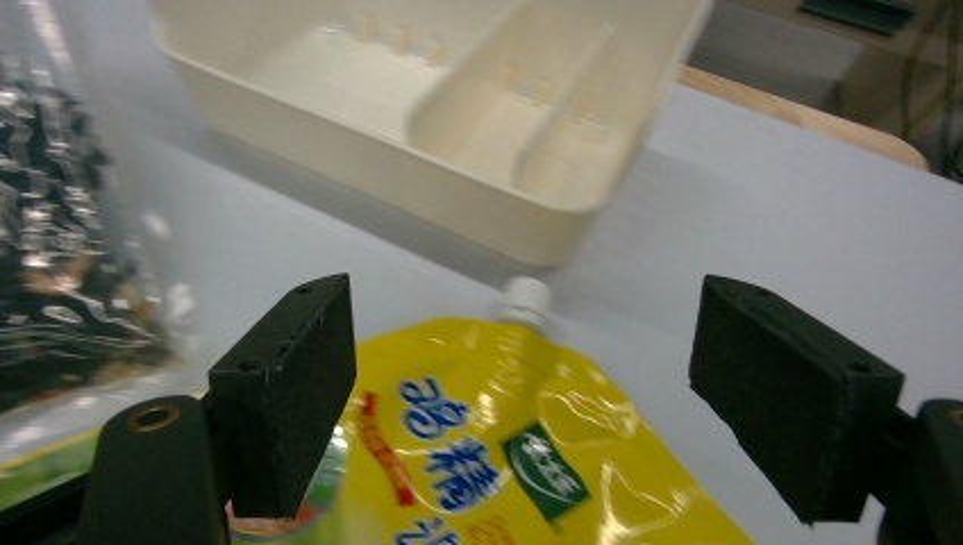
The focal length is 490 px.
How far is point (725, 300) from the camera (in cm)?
8.8
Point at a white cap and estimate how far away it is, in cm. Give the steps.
Location: (525, 294)
Edge pixels: (502, 295), (548, 307)
Size in the image = √((548 − 502)² + (307 − 295)²) = 48 px
Physical size ≈ 1.9 cm
Distance = focal length × physical size ÷ size in the image = 490 × 1.9 ÷ 48 = 19.4 cm
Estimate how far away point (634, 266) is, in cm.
24.2
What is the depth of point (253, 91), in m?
0.212
